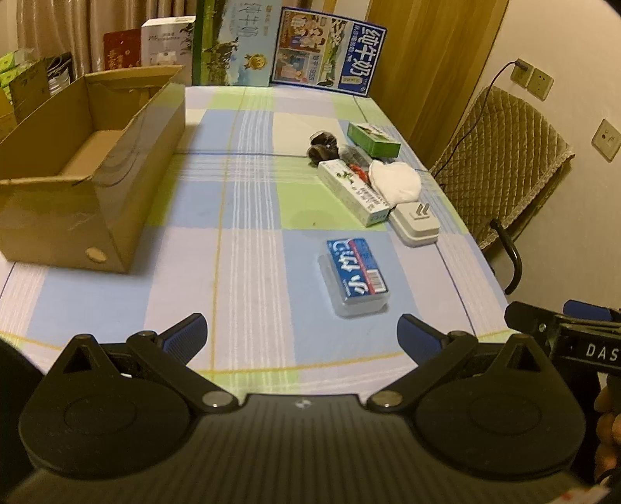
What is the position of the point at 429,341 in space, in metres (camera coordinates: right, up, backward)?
(0.050, -0.038, -0.102)

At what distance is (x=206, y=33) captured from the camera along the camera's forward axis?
524 millimetres

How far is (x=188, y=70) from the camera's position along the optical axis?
590mm

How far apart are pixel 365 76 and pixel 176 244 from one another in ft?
2.27

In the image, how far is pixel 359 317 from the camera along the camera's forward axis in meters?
0.30

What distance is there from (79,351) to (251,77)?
746 millimetres

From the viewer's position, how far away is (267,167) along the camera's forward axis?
0.45 m

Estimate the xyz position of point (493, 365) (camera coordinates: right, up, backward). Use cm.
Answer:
(5.4, -3.4, -6.4)

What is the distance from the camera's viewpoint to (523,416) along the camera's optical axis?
0.04 metres

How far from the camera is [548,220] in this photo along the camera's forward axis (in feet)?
2.10

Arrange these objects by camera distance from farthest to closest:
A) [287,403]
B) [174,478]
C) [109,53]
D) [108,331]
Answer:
1. [109,53]
2. [108,331]
3. [287,403]
4. [174,478]

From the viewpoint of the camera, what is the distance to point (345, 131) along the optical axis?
1.903ft

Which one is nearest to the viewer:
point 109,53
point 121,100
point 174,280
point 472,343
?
point 472,343

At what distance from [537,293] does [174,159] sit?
102.4cm

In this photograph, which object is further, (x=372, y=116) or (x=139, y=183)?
(x=372, y=116)

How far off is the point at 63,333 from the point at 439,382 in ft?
1.05

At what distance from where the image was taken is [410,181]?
416 millimetres

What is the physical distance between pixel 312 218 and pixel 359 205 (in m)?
0.07

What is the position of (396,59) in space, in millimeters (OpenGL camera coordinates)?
(301, 596, -752)

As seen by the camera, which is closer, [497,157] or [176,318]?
[176,318]

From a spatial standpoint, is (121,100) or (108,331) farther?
(121,100)

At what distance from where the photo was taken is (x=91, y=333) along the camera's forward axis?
0.22m

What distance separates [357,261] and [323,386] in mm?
134
